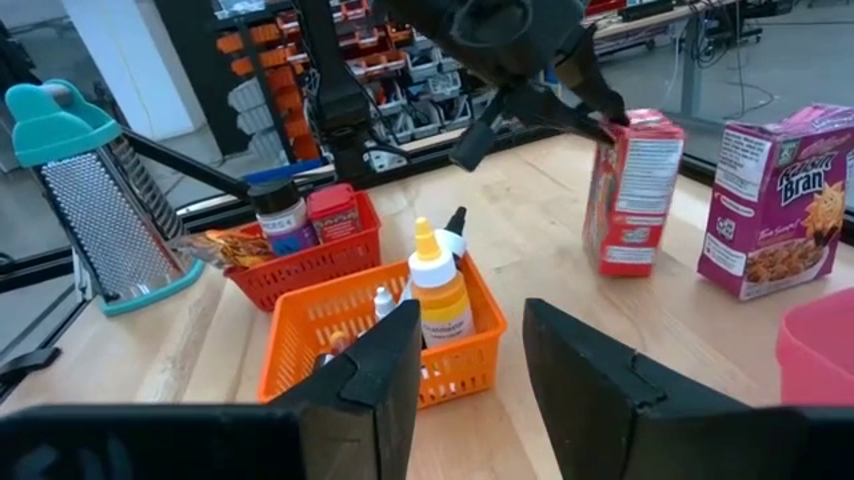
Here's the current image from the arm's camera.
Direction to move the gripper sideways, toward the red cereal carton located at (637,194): right.
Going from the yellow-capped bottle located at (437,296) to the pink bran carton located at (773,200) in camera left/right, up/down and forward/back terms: 8 inches to the right, 2 inches up and 0 inches forward.
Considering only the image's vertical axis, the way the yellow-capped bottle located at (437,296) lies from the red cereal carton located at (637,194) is down.
